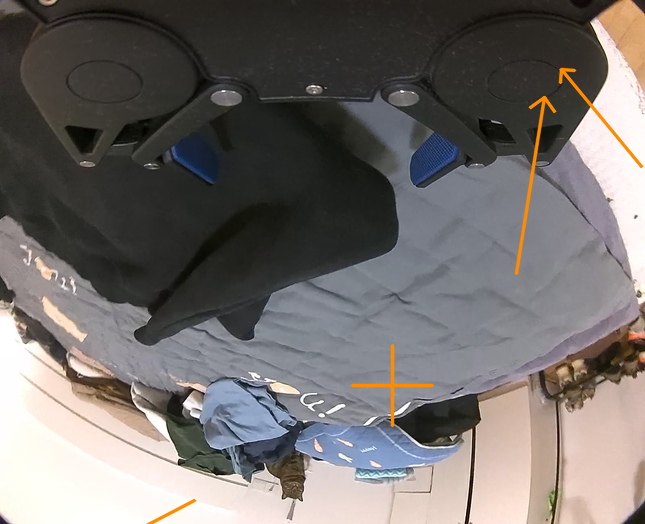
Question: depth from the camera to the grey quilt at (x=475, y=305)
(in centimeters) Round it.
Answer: The depth at the grey quilt at (x=475, y=305) is 25 cm.

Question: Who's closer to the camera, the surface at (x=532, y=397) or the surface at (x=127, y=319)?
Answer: Checking the surface at (x=532, y=397) against the surface at (x=127, y=319), the one with less depth is the surface at (x=127, y=319).

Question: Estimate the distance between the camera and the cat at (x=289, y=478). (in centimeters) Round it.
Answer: From where the picture was taken, the cat at (x=289, y=478) is about 124 cm away.

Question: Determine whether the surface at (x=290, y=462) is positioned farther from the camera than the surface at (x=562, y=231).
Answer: yes

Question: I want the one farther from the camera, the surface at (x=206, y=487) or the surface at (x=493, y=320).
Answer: Between the surface at (x=206, y=487) and the surface at (x=493, y=320), the object deeper in the scene is the surface at (x=206, y=487).

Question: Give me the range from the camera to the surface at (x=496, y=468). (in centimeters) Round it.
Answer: In this image, the depth of the surface at (x=496, y=468) is roughly 112 cm.

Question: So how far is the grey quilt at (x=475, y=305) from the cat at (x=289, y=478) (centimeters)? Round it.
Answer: The vector from the grey quilt at (x=475, y=305) to the cat at (x=289, y=478) has a length of 150 cm.

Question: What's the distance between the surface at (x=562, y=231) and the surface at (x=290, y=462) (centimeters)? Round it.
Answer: The vector from the surface at (x=562, y=231) to the surface at (x=290, y=462) has a length of 161 cm.

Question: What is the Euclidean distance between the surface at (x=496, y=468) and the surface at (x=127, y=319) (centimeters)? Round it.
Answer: In the real scene, the surface at (x=496, y=468) and the surface at (x=127, y=319) are separated by 183 cm, point to point.

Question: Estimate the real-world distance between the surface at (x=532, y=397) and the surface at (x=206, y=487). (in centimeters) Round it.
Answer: The estimated distance from the surface at (x=206, y=487) to the surface at (x=532, y=397) is 192 cm.

